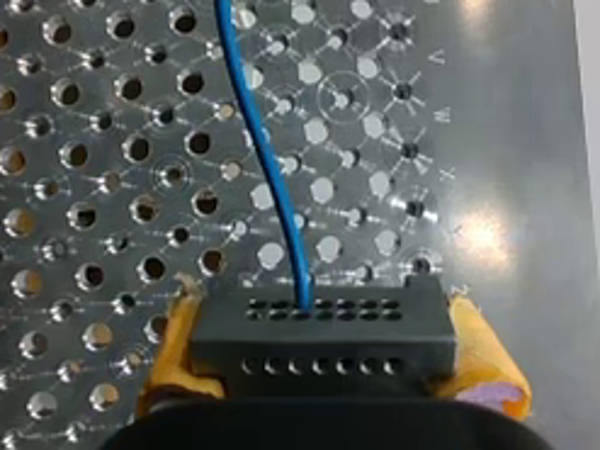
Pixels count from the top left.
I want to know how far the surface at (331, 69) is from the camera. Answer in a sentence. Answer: The camera is 24.4cm from the surface at (331, 69).
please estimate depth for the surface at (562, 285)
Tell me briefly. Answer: About 25.3cm from the camera.
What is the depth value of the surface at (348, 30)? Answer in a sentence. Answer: The camera is 24.4cm from the surface at (348, 30).
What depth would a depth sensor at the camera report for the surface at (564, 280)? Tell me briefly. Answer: 25.3cm, roughly.
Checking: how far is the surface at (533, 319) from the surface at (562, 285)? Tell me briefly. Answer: 1.6cm or so.
